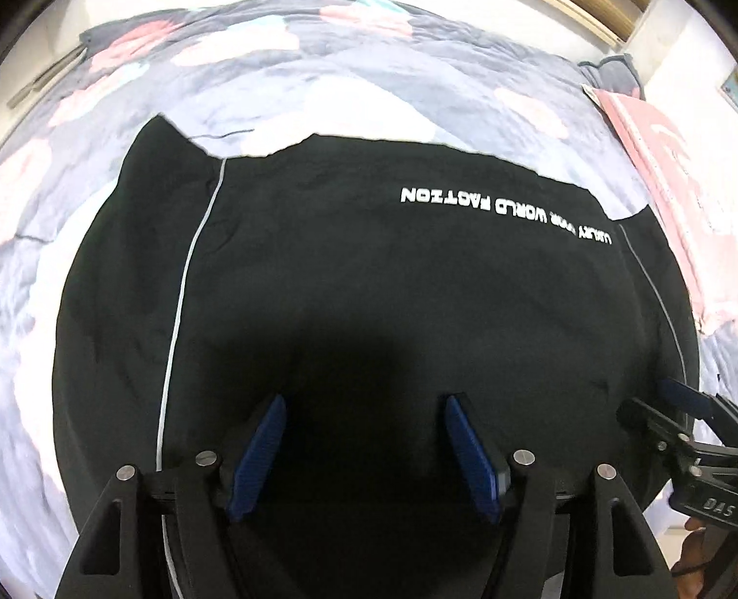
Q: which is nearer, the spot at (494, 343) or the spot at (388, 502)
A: Of the spot at (494, 343) and the spot at (388, 502), the shallower in depth is the spot at (388, 502).
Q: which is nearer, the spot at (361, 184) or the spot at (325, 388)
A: Of the spot at (361, 184) and the spot at (325, 388), the shallower in depth is the spot at (325, 388).
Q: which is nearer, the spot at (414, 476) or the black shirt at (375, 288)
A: Of the spot at (414, 476) and the black shirt at (375, 288), the shallower in depth is the spot at (414, 476).
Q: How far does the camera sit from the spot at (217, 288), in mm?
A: The image puts the spot at (217, 288) at a depth of 135 millimetres.
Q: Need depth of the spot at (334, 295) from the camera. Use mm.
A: In camera coordinates, the spot at (334, 295) has a depth of 129 millimetres.
